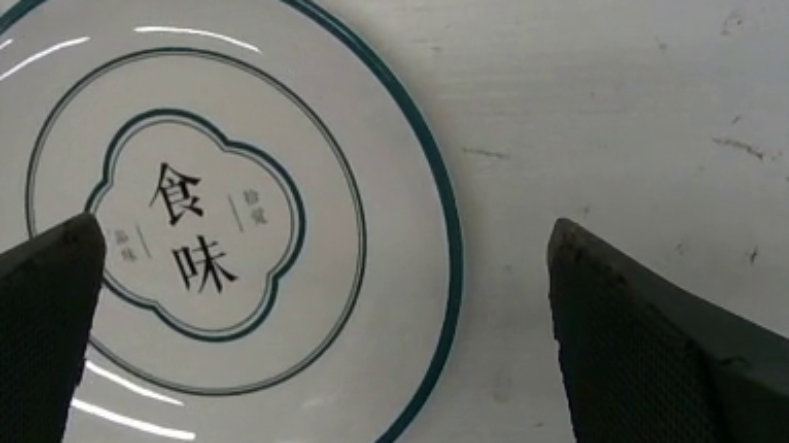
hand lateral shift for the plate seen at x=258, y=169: Left 3 centimeters
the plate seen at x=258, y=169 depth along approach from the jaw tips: 9 centimeters
